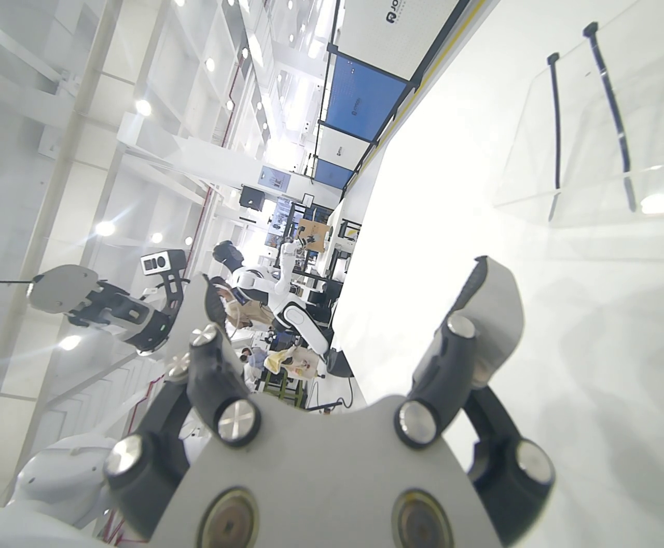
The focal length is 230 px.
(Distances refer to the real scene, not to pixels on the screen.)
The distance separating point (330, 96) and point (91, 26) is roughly 2.4 m.
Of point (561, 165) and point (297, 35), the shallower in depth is point (561, 165).
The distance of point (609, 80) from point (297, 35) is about 6.0 m.
